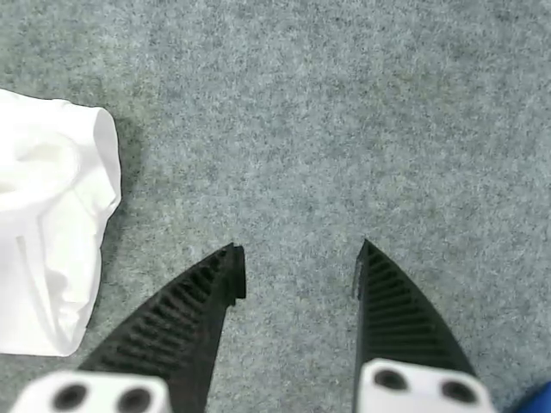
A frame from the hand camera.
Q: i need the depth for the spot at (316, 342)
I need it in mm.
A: approximately 238 mm
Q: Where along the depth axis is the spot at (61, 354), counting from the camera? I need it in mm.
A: approximately 226 mm
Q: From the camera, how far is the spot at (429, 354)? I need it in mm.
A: approximately 83 mm
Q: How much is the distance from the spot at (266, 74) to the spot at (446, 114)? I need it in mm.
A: approximately 103 mm
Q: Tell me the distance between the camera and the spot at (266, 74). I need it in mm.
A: approximately 213 mm
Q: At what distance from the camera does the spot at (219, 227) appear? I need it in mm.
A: approximately 223 mm
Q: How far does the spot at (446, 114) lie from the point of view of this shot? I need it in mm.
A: approximately 221 mm
